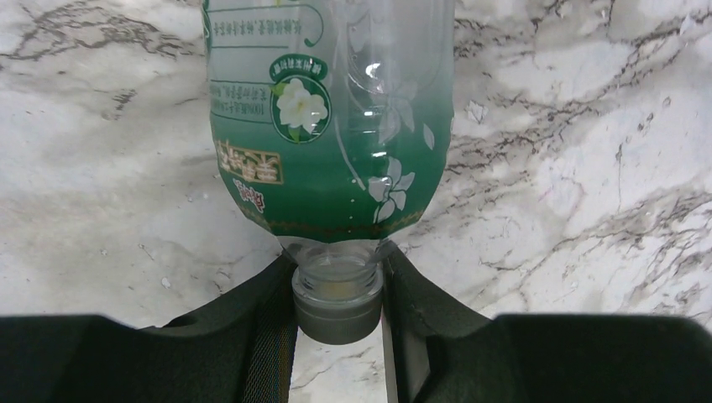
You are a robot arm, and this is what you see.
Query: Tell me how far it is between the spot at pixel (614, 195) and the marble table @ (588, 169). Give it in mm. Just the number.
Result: 32
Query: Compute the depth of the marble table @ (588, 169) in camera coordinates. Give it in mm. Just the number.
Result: 192
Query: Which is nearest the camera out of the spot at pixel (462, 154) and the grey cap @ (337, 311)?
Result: grey cap @ (337, 311)
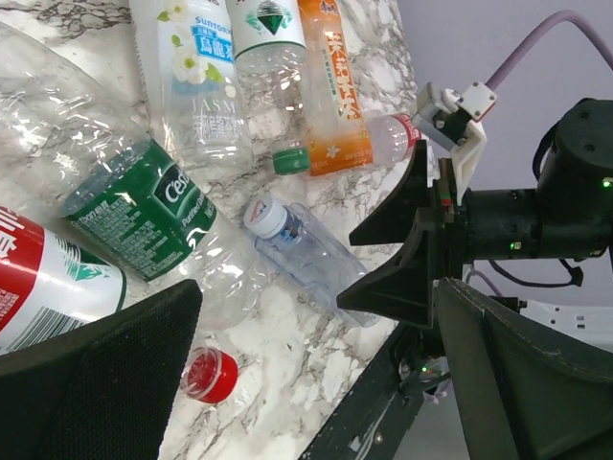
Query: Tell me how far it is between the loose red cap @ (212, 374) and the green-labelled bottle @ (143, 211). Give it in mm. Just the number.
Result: 107
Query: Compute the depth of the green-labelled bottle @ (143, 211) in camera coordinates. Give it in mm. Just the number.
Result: 221
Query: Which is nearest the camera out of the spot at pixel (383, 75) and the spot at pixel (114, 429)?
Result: spot at pixel (114, 429)
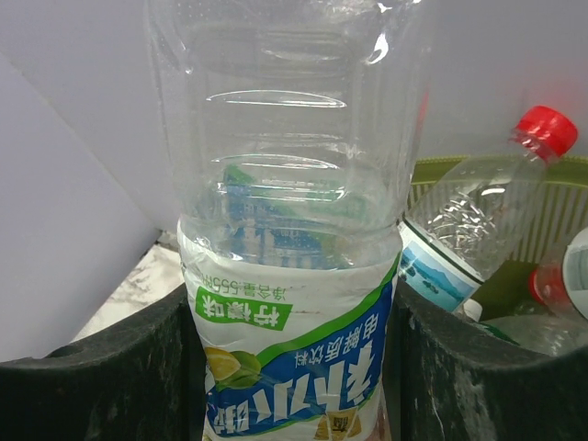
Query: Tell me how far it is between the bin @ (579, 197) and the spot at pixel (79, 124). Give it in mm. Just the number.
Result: 666
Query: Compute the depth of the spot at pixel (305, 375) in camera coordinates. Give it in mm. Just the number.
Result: 98
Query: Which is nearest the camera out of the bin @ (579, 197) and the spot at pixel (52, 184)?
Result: bin @ (579, 197)
